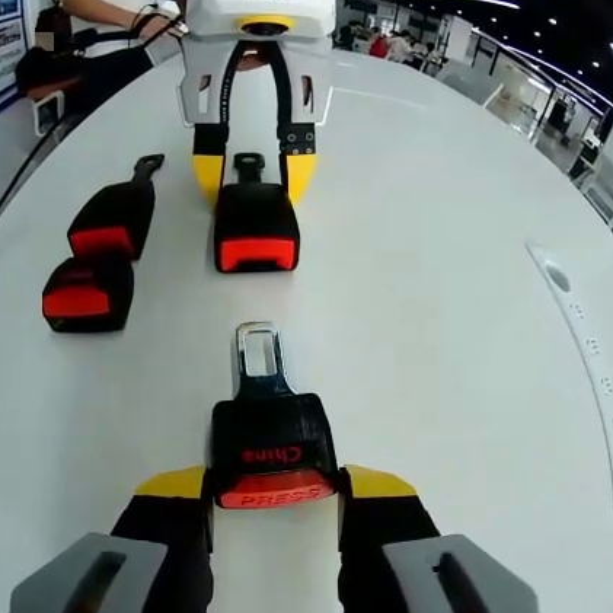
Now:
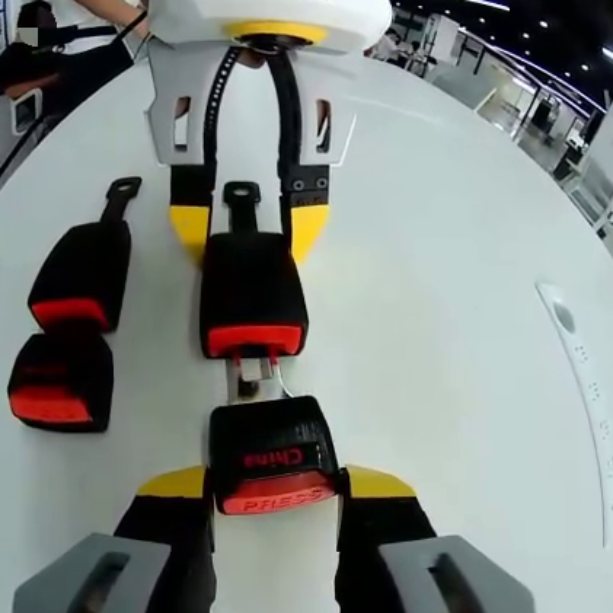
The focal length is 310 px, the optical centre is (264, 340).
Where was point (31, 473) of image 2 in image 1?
[50, 372]
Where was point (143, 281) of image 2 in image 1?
[163, 226]
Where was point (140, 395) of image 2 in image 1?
[154, 304]
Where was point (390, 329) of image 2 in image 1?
[375, 263]
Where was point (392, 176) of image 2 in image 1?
[386, 152]
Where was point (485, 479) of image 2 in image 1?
[475, 400]
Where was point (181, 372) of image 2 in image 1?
[190, 286]
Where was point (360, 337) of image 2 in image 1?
[346, 266]
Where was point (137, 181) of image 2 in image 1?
[160, 157]
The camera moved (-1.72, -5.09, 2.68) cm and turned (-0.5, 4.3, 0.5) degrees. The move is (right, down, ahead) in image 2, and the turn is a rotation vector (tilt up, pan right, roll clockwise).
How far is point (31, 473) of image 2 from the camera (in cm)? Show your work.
In image 1: (50, 372)
Lens distortion: too large to triangulate
Depth by eye ≈ 11.6 cm
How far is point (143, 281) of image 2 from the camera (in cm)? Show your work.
In image 1: (163, 226)
Lens distortion: too large to triangulate
Depth by eye ≈ 18.2 cm
